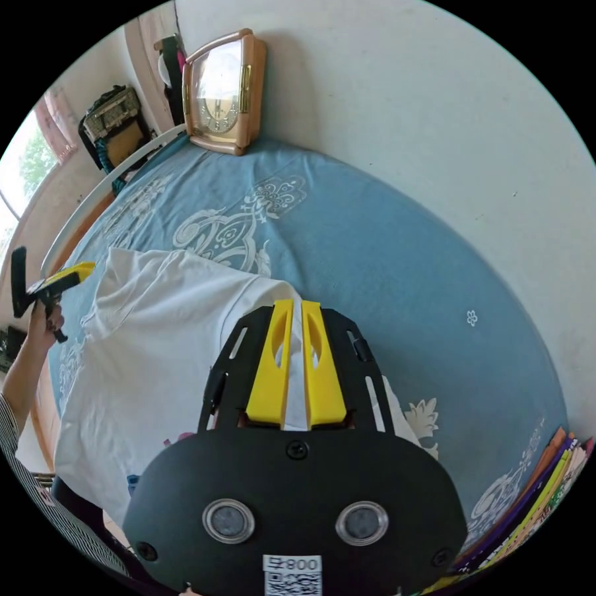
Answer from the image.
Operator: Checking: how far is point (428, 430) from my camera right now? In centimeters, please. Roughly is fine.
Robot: 20cm or so.
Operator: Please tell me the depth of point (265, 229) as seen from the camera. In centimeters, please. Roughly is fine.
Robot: Roughly 34cm from the viewpoint.
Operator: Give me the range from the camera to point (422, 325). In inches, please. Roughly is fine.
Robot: The depth is 10in.
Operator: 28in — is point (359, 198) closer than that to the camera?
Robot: yep
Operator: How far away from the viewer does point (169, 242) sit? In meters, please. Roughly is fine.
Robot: Maybe 0.37m.
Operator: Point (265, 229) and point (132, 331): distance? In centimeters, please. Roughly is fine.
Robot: Roughly 34cm.
